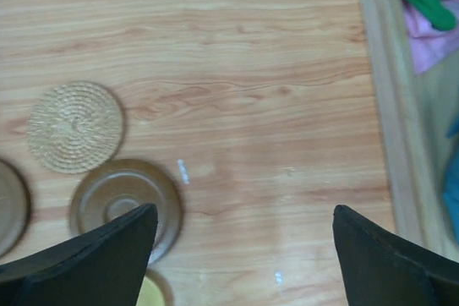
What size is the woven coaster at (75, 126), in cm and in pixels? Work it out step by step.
Real size ≈ 10.1 cm
Edge pixels: (29, 143), (122, 112)
Apparent size = sqrt((122 - 29)^2 + (143 - 112)^2) = 98 px
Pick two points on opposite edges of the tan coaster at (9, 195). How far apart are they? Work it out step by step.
Real size ≈ 8.1 cm
Edge pixels: (10, 166), (10, 248)
Apparent size = 248 - 166 = 82 px
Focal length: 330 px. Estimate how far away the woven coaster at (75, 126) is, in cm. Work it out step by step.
Depth = focal length * real size / apparent size = 330 * 10.1 / 98 = 34.0 cm
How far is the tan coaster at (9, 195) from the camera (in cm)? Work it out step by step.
Depth = focal length * real size / apparent size = 330 * 8.1 / 82 = 32.6 cm
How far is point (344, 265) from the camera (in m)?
0.131
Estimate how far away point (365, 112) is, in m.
0.347
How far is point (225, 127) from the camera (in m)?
0.342
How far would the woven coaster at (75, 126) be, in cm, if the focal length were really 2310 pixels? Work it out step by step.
Depth = focal length * real size / apparent size = 2310 * 10.1 / 98 = 238.1 cm
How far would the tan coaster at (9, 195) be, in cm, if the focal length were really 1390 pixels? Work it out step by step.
Depth = focal length * real size / apparent size = 1390 * 8.1 / 82 = 137.3 cm
